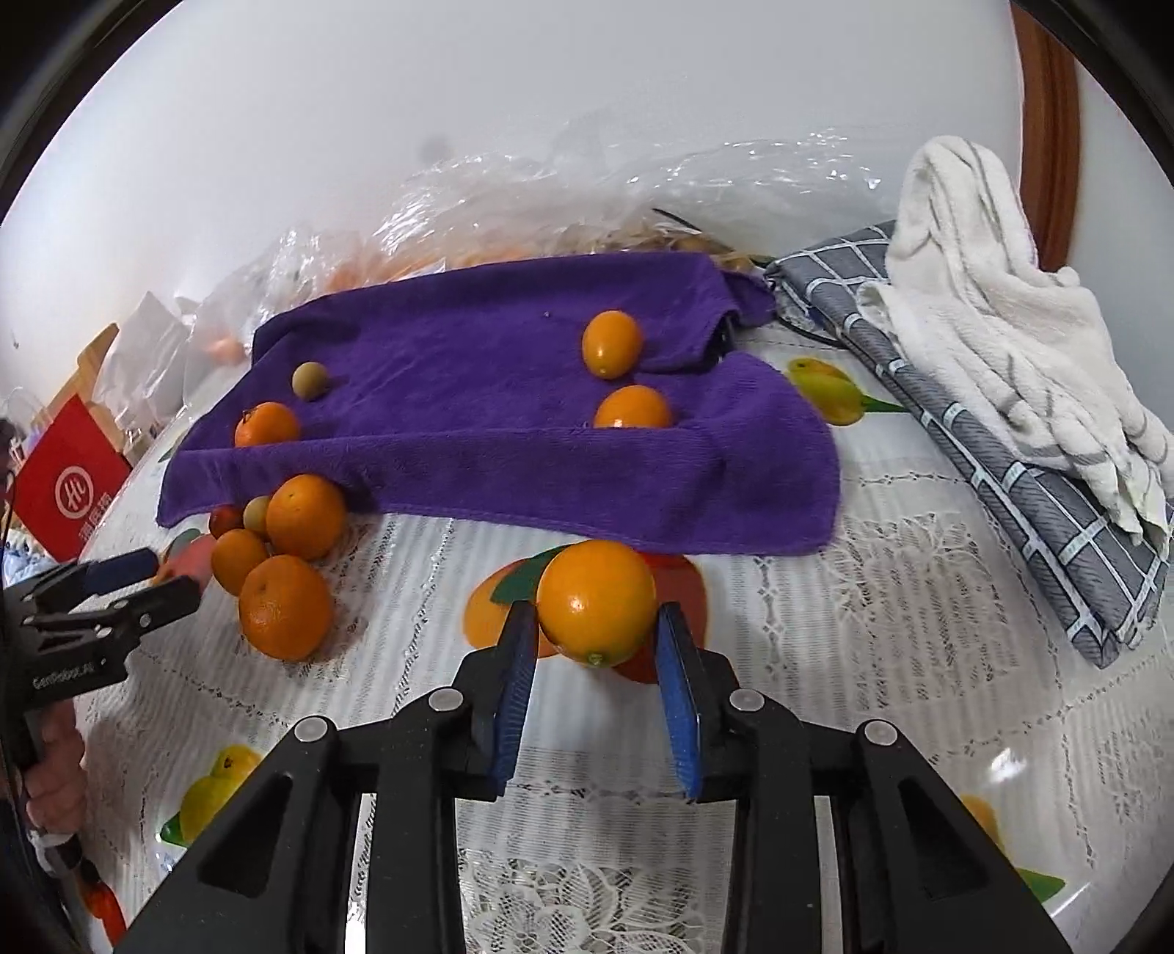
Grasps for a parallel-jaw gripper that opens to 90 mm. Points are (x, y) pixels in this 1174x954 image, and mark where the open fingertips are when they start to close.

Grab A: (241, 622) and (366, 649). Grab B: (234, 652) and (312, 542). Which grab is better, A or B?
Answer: A

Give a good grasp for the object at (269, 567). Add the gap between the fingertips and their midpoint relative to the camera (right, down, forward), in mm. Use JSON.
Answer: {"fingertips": [[258, 682], [344, 563]], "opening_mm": 63, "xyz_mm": [-116, 48, 145]}

